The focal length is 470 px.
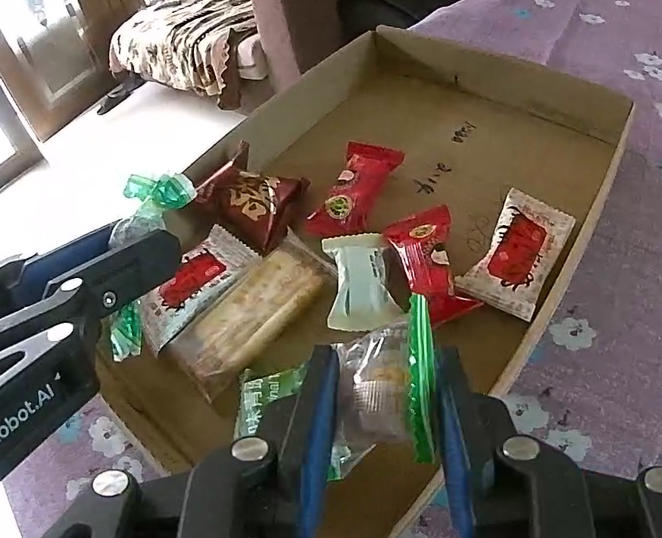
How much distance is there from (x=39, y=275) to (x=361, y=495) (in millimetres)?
146

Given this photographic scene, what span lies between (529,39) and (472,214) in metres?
0.22

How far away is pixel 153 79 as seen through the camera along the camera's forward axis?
2108 mm

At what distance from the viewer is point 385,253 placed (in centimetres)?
22.1

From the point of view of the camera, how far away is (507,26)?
363 millimetres

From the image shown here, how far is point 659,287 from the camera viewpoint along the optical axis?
188mm

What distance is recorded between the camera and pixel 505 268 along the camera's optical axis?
7.94 inches

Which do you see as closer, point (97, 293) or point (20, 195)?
point (97, 293)

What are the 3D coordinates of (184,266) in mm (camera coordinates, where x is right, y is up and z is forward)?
(-77, 1, 237)

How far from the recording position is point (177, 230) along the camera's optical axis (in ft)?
0.89

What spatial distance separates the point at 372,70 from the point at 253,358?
0.24m

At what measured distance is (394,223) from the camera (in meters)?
0.24

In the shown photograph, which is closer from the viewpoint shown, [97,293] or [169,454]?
[97,293]

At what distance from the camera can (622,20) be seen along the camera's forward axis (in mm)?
349

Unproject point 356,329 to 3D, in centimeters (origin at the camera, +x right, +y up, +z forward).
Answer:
(1.1, -2.6, 20.0)

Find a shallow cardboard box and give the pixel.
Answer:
(608, 165)

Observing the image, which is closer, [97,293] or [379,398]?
[379,398]

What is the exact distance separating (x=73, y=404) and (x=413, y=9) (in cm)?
128.6
